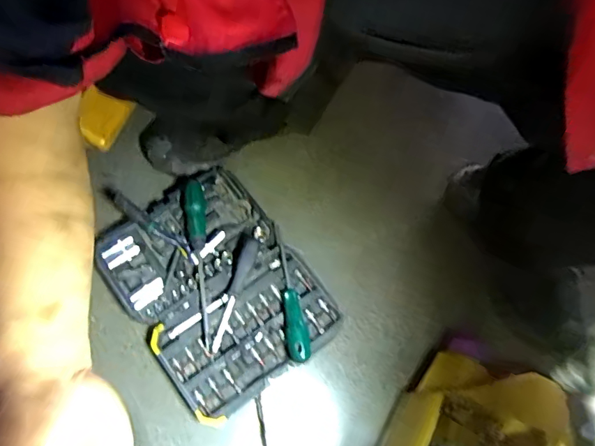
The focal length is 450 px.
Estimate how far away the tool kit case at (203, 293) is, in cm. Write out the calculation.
Edge pixels: (107, 191), (257, 395)
Physical size ≈ 35.9 cm
Size in the image = √((257 - 107)² + (395 - 191)²) = 253 px
Depth = focal length · physical size / size in the image = 450 · 35.9 / 253 = 63.9 cm
